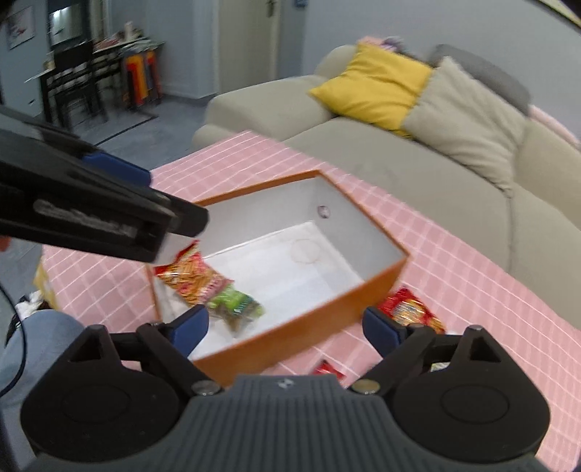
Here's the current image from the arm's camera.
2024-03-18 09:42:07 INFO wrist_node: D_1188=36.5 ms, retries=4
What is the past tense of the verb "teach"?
The past tense of "teach" is "taught".

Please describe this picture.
A black gripper is over a table with a pink and white checked cloth, where an open box holds colourful packets, with a light sofa behind it.

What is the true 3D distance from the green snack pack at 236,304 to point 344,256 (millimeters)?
Estimated: 202 millimetres.

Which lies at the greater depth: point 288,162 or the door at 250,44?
The door at 250,44, I'd say.

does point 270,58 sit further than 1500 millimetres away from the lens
Yep

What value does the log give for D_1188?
36.5 ms

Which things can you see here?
I can see an open box, some colourful packets, a checked tablecloth, a sofa with cushions, and parts of a black gripper.

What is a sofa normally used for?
A sofa is normally used for sitting or lounging on.

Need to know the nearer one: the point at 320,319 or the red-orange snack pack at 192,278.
Should be the point at 320,319.

